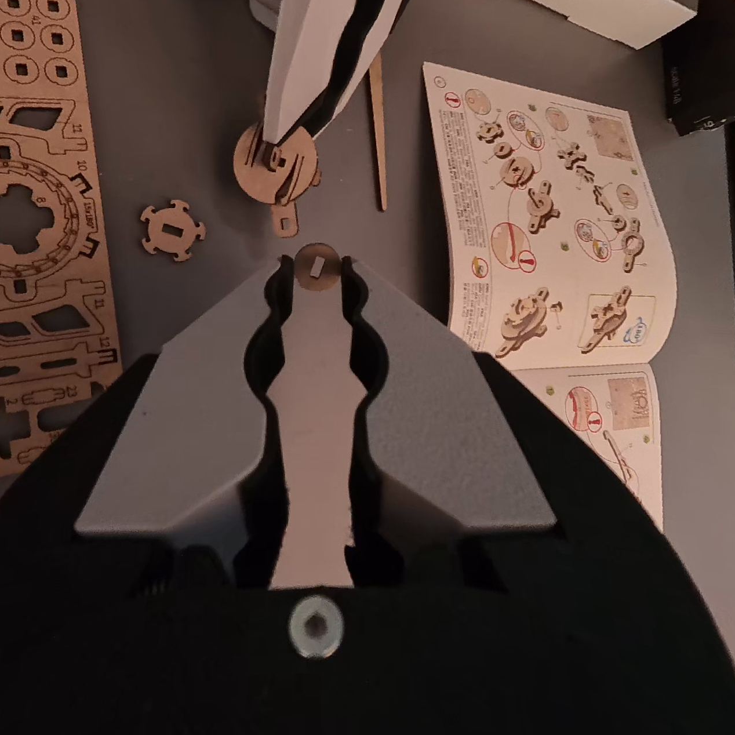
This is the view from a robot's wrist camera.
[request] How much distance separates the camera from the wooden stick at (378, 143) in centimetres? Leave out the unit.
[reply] 19.7
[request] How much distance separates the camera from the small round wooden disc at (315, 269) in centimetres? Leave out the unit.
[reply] 14.8
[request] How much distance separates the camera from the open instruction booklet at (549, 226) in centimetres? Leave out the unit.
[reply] 22.7
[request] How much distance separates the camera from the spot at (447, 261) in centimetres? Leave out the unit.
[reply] 21.9
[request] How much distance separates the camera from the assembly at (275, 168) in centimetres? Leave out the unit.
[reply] 15.5
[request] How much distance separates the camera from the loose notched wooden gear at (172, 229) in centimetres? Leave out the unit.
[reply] 16.3
